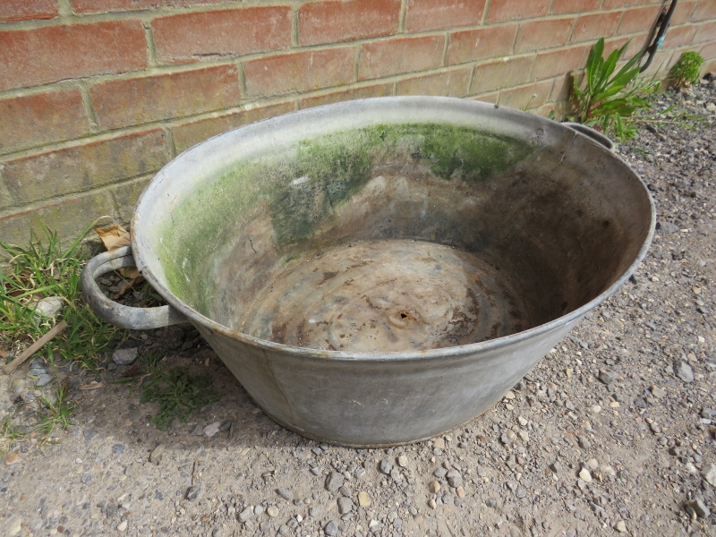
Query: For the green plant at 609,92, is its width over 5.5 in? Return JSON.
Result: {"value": true}
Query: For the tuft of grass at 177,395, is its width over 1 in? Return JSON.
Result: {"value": true}
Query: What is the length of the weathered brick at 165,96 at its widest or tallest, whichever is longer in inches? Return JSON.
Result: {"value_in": 7.5}
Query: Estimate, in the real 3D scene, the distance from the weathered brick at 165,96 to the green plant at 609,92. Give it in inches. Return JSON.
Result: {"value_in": 37.0}
